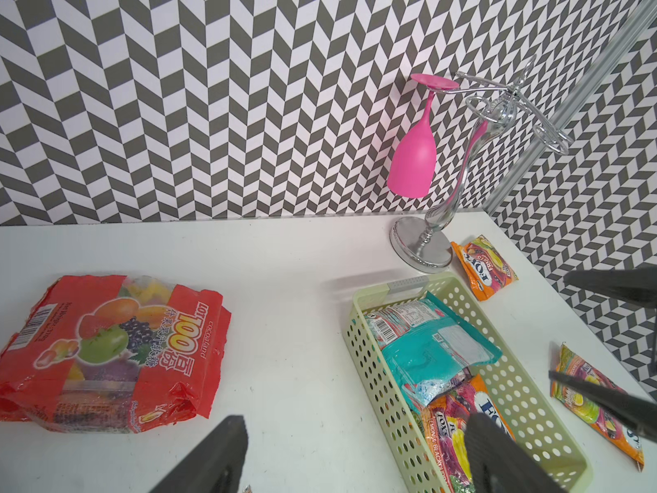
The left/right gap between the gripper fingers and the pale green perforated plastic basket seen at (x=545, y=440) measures 275mm right.
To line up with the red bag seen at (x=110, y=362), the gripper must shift left.
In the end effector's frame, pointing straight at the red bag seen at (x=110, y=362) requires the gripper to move down.
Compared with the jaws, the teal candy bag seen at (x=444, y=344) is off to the right.
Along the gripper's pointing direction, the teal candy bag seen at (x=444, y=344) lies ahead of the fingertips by 235mm.
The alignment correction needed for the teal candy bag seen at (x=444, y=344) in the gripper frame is 146mm right and 185mm down.
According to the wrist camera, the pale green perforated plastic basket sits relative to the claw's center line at 280mm down.
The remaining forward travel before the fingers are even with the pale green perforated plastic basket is 167mm.
